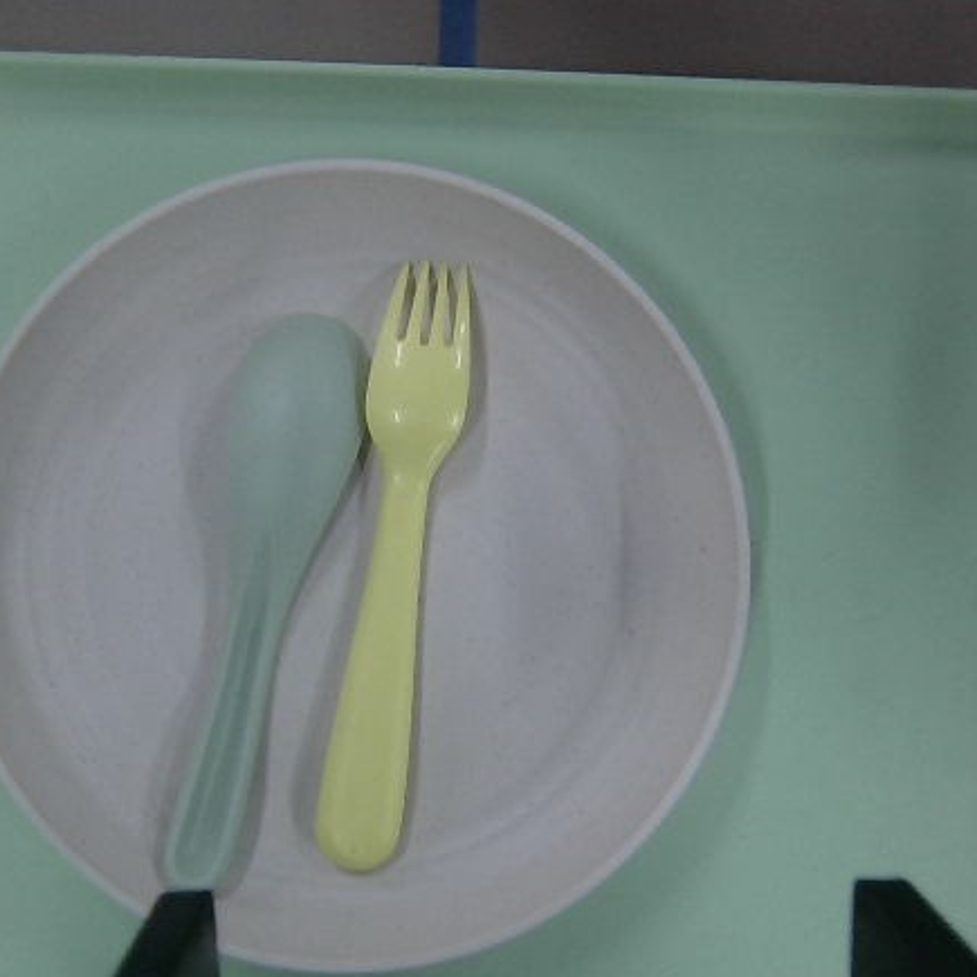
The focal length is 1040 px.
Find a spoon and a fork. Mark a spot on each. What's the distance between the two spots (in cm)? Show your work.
Spoon: at (293, 430), depth ≈ 26.7 cm
Fork: at (416, 394), depth ≈ 27.1 cm
Difference in the image plane ≈ 3.3 cm
Depth difference = 27.1 − 26.7 = 0.4 cm
Total distance = √(difference in the image plane² + depth difference²) = √(3.3² + 0.4²) = 3.3 cm
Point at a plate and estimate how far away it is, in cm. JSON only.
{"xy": [587, 569], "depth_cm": 27.9}
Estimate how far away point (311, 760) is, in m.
0.281
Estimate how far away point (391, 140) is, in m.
0.284
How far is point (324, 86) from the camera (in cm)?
28.1
